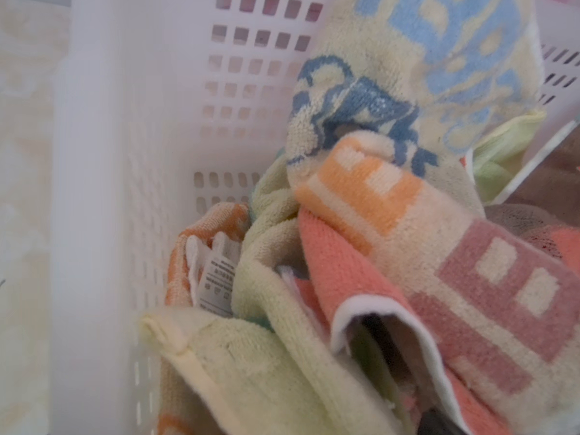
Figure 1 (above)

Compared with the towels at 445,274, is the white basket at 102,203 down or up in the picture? up
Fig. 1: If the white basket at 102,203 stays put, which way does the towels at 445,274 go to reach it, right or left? left
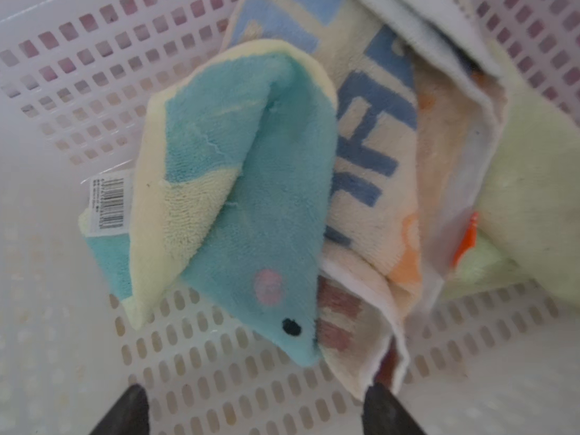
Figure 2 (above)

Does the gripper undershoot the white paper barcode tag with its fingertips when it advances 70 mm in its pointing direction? yes
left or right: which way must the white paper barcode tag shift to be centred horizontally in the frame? right
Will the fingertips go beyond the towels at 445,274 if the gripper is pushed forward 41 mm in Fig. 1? yes
